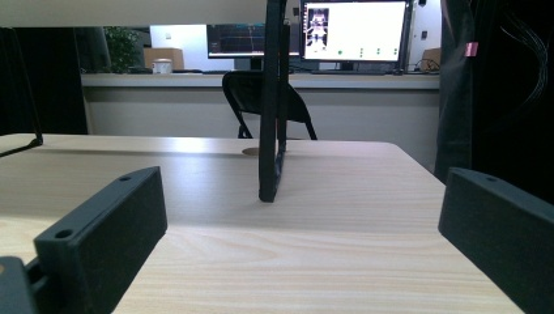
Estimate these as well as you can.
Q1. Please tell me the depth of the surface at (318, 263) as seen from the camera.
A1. 20.6 cm.

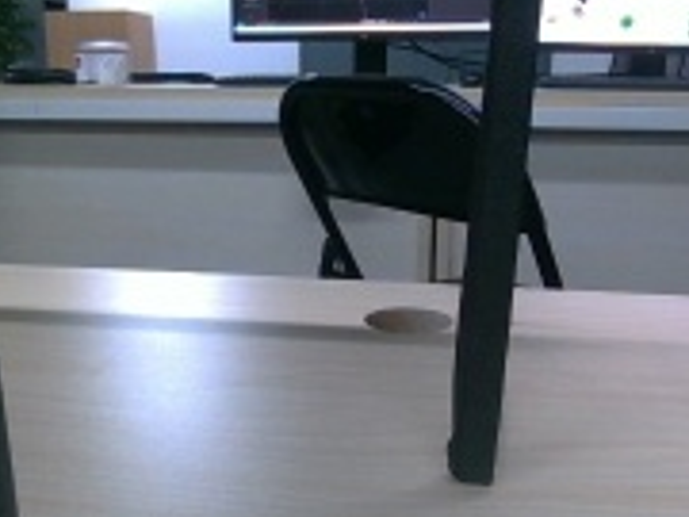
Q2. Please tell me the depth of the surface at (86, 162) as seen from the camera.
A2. 170.6 cm.

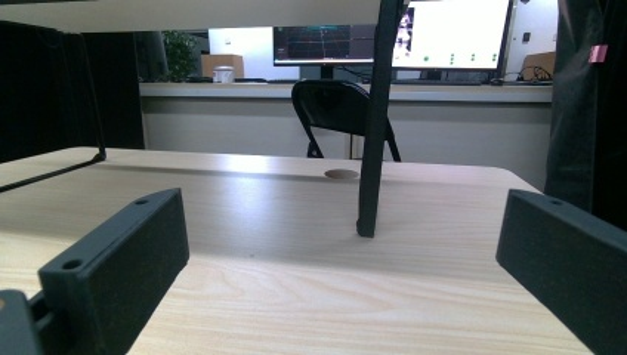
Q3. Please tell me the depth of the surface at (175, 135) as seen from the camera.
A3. 177.6 cm.

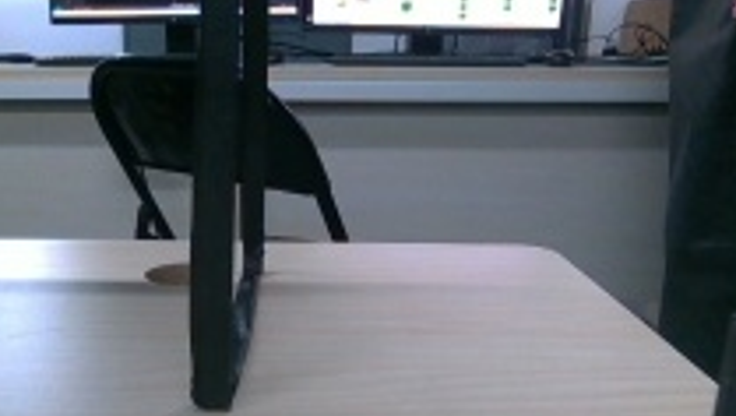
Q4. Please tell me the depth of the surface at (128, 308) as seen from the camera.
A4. 44.5 cm.

